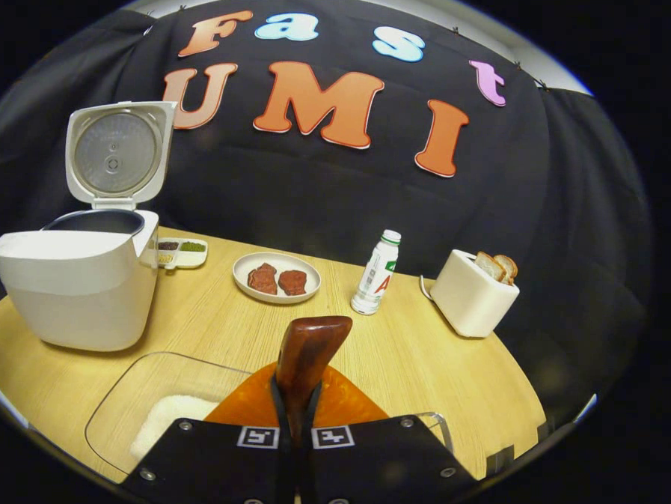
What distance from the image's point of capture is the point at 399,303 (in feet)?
1.760

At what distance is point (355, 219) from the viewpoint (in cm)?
71.2

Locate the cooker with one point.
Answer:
(73, 281)

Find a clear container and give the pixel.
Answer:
(149,389)

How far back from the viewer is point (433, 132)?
0.608m

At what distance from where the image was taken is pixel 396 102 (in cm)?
56.2

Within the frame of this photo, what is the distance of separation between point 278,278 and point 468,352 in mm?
466

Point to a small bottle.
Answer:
(377, 273)

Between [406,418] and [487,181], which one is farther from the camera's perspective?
[487,181]

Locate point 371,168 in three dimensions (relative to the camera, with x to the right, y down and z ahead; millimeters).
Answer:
(112, -272, 649)

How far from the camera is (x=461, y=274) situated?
49.0cm

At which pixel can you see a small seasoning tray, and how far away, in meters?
[182, 252], 0.512 meters

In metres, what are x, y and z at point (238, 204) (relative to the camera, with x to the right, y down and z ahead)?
(-0.304, -0.176, 0.692)

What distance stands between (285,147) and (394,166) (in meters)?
0.325

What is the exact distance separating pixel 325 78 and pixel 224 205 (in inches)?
22.47

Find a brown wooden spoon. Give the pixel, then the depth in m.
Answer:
(310, 349), 0.093 m

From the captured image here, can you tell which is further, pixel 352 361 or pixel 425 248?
pixel 425 248

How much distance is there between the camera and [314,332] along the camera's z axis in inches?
3.62

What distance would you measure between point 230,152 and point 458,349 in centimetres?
84.0

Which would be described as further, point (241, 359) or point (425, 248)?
point (425, 248)

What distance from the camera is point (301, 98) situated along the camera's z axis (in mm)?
548

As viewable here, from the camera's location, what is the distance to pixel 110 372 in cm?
16.4
